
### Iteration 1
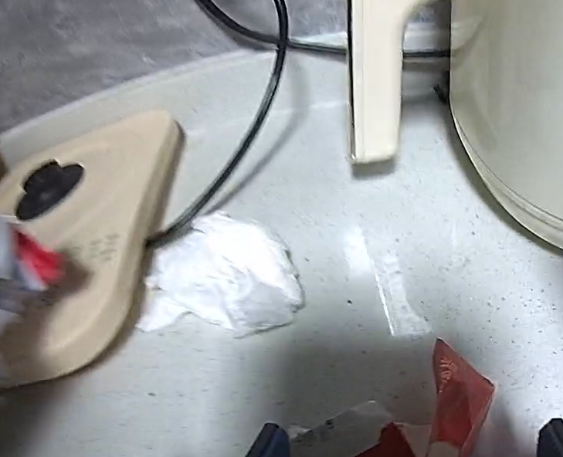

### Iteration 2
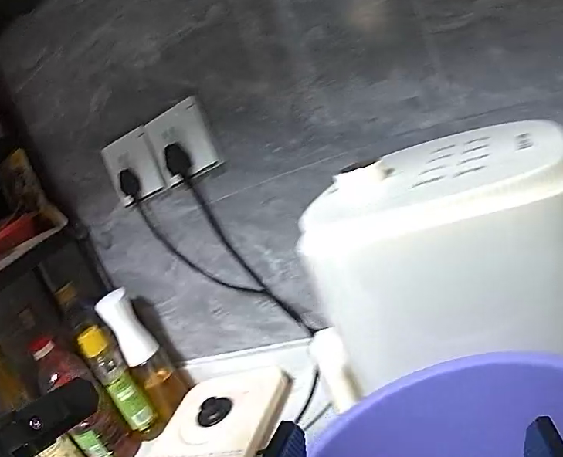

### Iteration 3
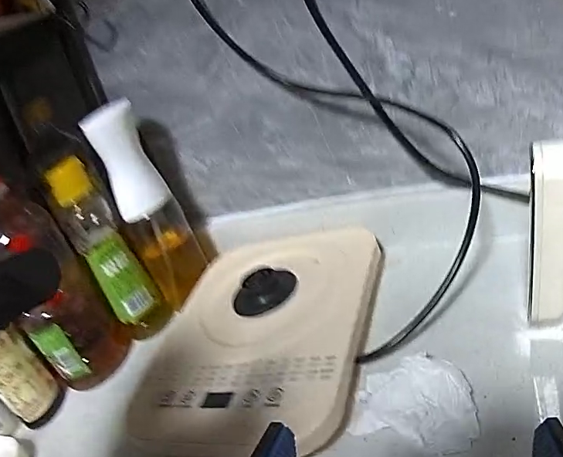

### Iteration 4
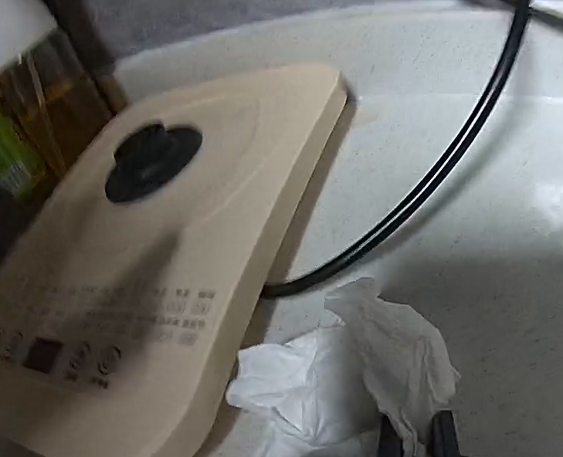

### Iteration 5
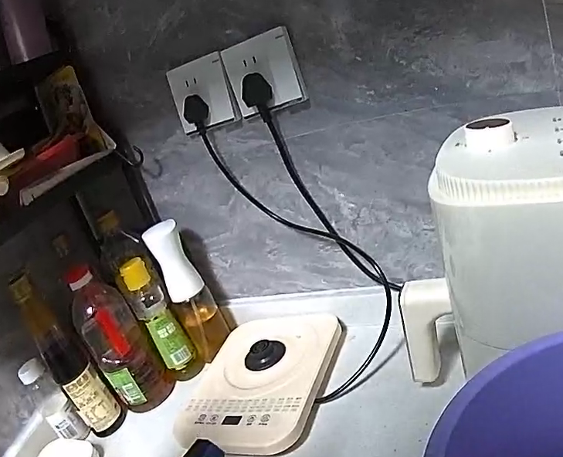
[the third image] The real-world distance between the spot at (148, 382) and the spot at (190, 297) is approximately 127 millimeters.
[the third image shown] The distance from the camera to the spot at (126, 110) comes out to 393 millimeters.
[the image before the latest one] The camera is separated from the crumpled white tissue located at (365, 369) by 119 millimeters.
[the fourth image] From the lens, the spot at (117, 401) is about 140 millimeters away.
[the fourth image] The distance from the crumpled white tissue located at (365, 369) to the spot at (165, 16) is 276 millimeters.
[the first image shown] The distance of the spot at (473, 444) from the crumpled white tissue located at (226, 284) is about 118 millimeters.
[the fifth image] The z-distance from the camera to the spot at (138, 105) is 623 millimeters.
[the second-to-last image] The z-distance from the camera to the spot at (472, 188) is 185 millimeters.
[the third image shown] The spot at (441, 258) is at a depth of 381 millimeters.
